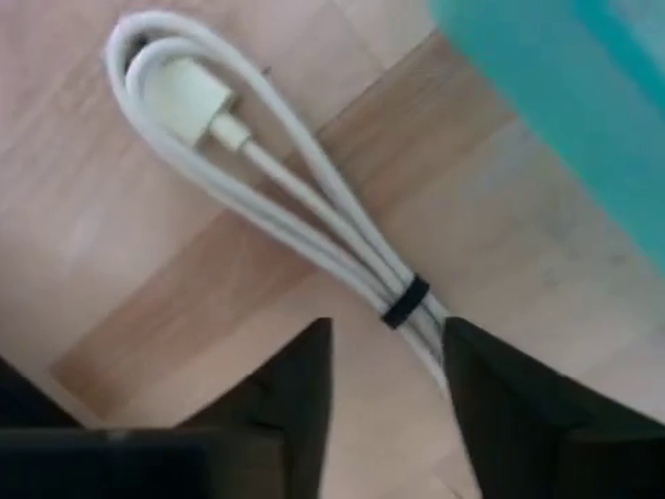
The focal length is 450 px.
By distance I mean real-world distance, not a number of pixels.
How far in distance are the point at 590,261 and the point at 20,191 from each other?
0.512ft

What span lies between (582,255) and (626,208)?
16 millimetres

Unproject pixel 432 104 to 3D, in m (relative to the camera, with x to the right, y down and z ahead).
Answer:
(0.025, -0.035, 0.109)

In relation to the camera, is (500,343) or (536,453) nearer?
(536,453)

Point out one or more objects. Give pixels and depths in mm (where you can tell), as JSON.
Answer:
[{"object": "green tray", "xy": [644, 168], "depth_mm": 110}, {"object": "black band", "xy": [403, 301]}, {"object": "white USB cable", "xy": [226, 130]}]

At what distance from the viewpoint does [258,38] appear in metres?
0.106

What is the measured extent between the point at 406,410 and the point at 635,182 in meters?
0.091

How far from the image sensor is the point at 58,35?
4.32 inches

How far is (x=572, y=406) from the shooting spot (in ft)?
0.205

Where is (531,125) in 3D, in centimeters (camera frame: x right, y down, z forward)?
(4.9, -3.0, 10.9)

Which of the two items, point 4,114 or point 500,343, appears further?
point 4,114

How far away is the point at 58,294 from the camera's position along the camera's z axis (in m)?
0.133

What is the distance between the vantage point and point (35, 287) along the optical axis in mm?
133

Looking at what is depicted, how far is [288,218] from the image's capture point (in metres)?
0.117

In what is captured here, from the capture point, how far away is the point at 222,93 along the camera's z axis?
10.8cm

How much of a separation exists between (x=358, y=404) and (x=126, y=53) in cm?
11.5

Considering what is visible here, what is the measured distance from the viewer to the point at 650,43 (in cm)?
10.1

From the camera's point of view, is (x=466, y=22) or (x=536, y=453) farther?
(x=466, y=22)
